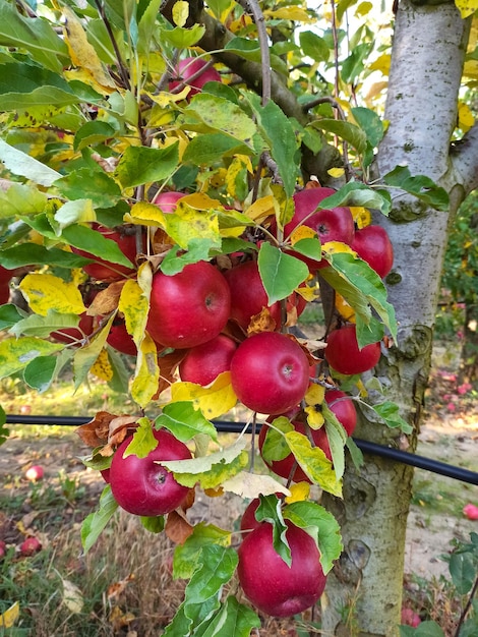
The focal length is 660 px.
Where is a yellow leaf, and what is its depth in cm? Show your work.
Pixel: (84, 52)
Opposite edges: (63, 9), (104, 88)
Size in the image = sqrt((104 - 63)**2 + (88 - 9)**2) = 89 px
True size ~ 7.6 cm
Depth = focal length * true size / size in the image = 660 * 7.6 / 89 = 56.4 cm
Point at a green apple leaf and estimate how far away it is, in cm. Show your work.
Pixel: (317, 529)
Opposite edges: (297, 502), (338, 558)
Size in the image = sqrt((338 - 297)**2 + (558 - 502)**2) = 69 px
True size ~ 6.2 cm
Depth = focal length * true size / size in the image = 660 * 6.2 / 69 = 59.3 cm
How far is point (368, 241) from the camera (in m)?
0.727
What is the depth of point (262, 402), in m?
0.576
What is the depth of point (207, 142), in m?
0.581
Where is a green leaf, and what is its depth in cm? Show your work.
Pixel: (278, 139)
Opposite edges: (256, 95), (293, 192)
Size in the image = sqrt((293 - 256)**2 + (192 - 95)**2) = 104 px
True size ~ 8.6 cm
Depth = focal length * true size / size in the image = 660 * 8.6 / 104 = 54.6 cm
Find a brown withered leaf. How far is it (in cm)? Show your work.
Pixel: (96, 429)
Opposite edges: (84, 443), (111, 413)
Size in the image = sqrt((111 - 84)**2 + (443 - 413)**2) = 40 px
True size ~ 3.8 cm
Depth = focal length * true size / size in the image = 660 * 3.8 / 40 = 62.7 cm
